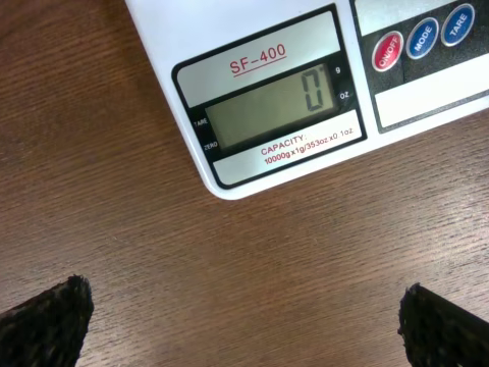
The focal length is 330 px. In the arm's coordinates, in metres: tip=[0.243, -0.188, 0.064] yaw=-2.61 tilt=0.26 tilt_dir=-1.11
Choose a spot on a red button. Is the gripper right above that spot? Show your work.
Red button: pixel (388, 49)
Where the gripper would land: (247, 221)
Offset right in the picture: about 0.057 m
Offset up in the picture: about 0.080 m
Picture right, in the arm's axes = (cos(yaw), sin(yaw)) = (cos(-2.61), sin(-2.61)) = (-0.862, -0.507)
Picture up, in the arm's axes = (-sin(yaw), cos(yaw)) = (0.507, -0.862)
Move = offset right * picture right + offset up * picture up = 0.057 * (-0.862, -0.507) + 0.080 * (0.507, -0.862) = (-0.009, -0.098) m
Target = tip + move = (0.243, -0.188) + (-0.009, -0.098) = (0.234, -0.286) m
Length of the move = sqrt((-0.009)^2 + (-0.098)^2) = 0.098 m
Lined up (within 0.02 m)? 0.098 >= 0.02, so no
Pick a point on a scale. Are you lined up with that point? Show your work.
Scale: pixel (305, 82)
Where the gripper would land: (247, 221)
Offset right in the picture: about 0.023 m
Offset up in the picture: about 0.067 m
Picture right, in the arm's axes = (cos(yaw), sin(yaw)) = (cos(-2.61), sin(-2.61)) = (-0.862, -0.507)
Picture up, in the arm's axes = (-sin(yaw), cos(yaw)) = (0.507, -0.862)
Move = offset right * picture right + offset up * picture up = 0.023 * (-0.862, -0.507) + 0.067 * (0.507, -0.862) = (0.014, -0.069) m
Target = tip + move = (0.243, -0.188) + (0.014, -0.069) = (0.257, -0.257) m
Length of the move = sqrt(0.014^2 + (-0.069)^2) = 0.070 m
Lined up (within 0.02 m)? 0.070 >= 0.02, so no
